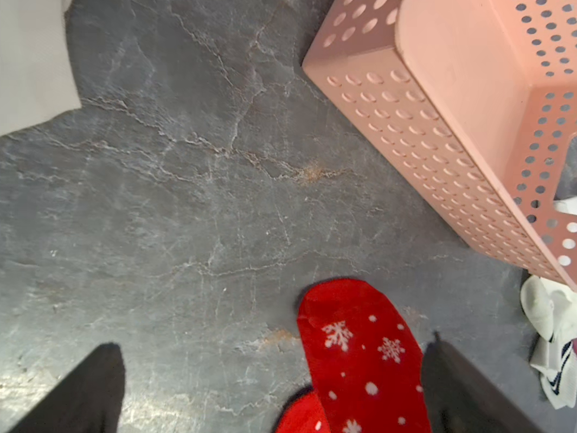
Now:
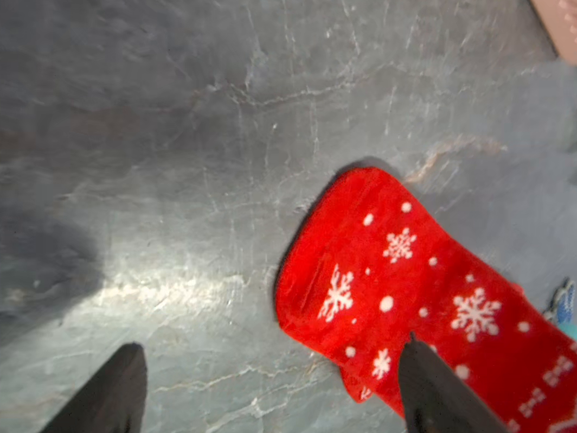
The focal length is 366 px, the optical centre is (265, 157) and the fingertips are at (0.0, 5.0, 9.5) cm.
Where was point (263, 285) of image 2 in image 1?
[203, 405]
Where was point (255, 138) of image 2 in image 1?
[210, 296]
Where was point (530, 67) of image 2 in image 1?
[441, 253]
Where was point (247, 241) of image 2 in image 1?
[195, 368]
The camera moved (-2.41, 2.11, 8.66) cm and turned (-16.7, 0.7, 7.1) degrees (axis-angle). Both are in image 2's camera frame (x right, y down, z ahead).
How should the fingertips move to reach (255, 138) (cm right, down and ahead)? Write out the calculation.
Same point in image 1: (210, 296)
Lens distortion: small, but non-square pixels can throw off triangulation
Estimated depth ≈ 13.1 cm
Right of the camera = (x - centre x) * depth / focal length = (255 - 265) * 13.1 / 366 = -0.4 cm
Down from the camera = (y - centre y) * depth / focal length = (138 - 157) * 13.1 / 366 = -0.7 cm
From the fingertips = (right, down, depth) - fingertips = (-0.4, -0.7, 13.1) - (0.0, 5.0, 9.5) = (-0.4, -5.7, 3.6) cm
Between the fingers? no
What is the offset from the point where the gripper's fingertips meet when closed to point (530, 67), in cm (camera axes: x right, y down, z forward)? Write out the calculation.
Same point in image 1: (441, 253)
Lens distortion: small
Corrected for the turn = (441, 253) rotated by (16.7, -0.7, -7.1) degrees = (435, 123)
Disparity in x = 435 - 530 = -95 px
Pixels from centre = 435 - 265 = 170 px
Depth = (focal length * move right - pixels from centre * move ahead) / disparity = (366 * (-2.41) - 170 * 8.66) / (-95) = (-882.06 - 1472.2) / (-95) = -2354.26 / (-95) = 24.8 cm
Right of the camera ≈ 18.0 cm
Down from the camera ≈ -5.7 cm
From the fingertips = (right, down, depth) - fingertips = (18.0, -5.7, 24.8) - (0.0, 5.0, 9.5) = (18.0, -10.7, 15.3) cm
Between the fingers? no
